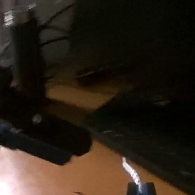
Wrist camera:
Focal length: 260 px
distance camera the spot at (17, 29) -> About 18.2 in
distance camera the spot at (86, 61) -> About 17.7 in
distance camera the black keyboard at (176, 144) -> About 16.1 in
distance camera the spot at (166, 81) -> About 14.3 in
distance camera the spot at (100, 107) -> About 19.8 in
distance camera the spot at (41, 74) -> About 21.0 in
